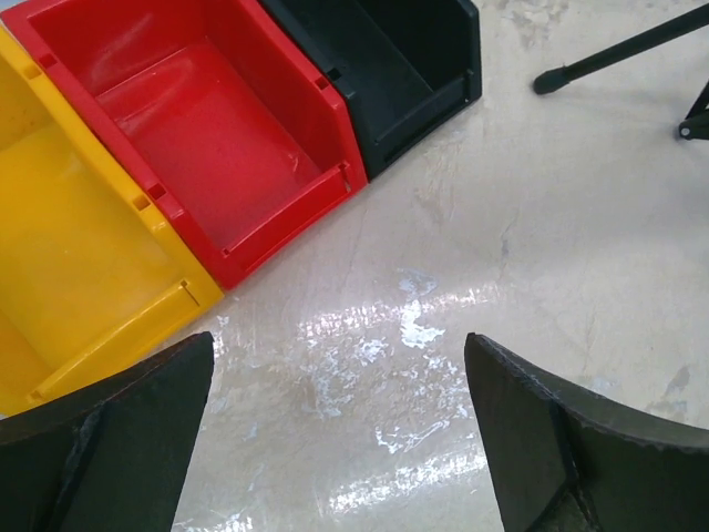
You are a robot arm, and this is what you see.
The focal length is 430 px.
**How far am I from the black bin seen at (400, 60), measured at the fingertips? Tell me briefly.**
I'd put it at 0.290 meters.

**my fingertips and the red tray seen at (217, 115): how far apart? Tell me briefly.**
That's about 0.237 meters.

**Is the fingertip distance to the yellow bin seen at (102, 282) shorter than 0.13 meters? Yes or no?**
no

